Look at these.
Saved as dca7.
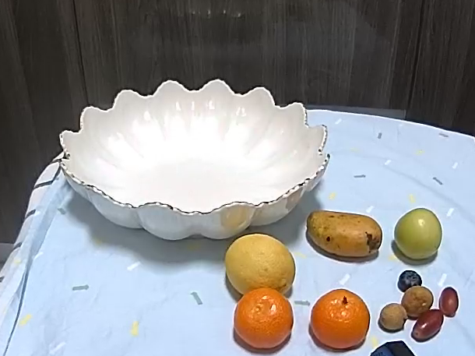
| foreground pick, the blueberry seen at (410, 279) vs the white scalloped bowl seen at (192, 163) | the blueberry |
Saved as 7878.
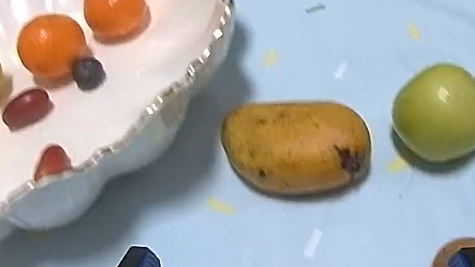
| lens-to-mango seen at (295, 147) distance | 21.4 centimetres |
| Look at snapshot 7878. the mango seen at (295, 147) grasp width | 4.5 centimetres |
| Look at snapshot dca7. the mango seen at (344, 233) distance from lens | 41.2 centimetres |
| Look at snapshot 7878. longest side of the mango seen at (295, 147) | 6.9 centimetres |
